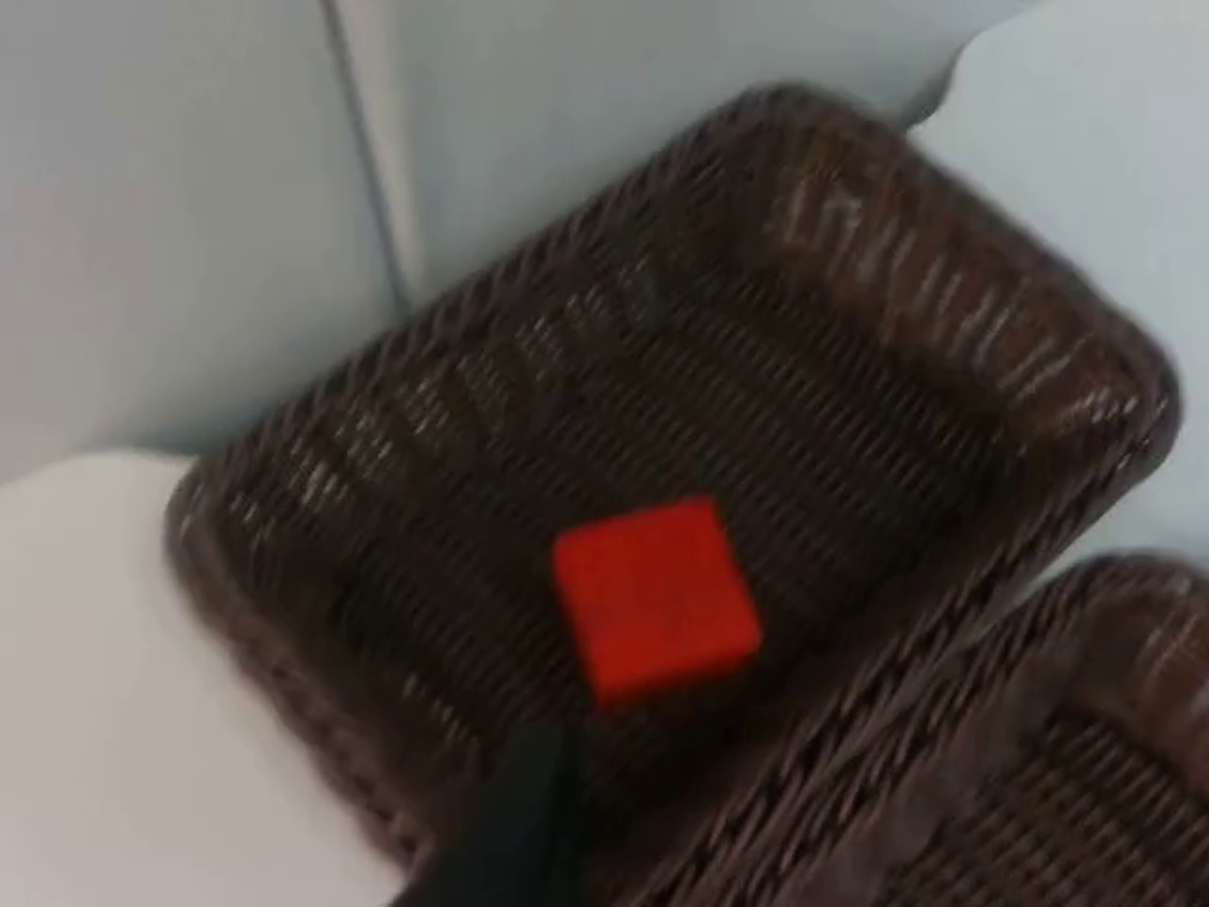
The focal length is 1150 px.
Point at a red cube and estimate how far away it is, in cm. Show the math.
Pixel: (656, 599)
Opposite edges: (571, 624), (739, 572)
Size in pixels = sqrt((739 - 571)**2 + (624 - 572)**2) = 176 px
True size ~ 5.2 cm
Distance = focal length * true size / size in pixels = 1150 * 5.2 / 176 = 34.0 cm
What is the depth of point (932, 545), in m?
0.405
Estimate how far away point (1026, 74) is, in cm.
52.9
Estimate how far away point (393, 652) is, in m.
0.386
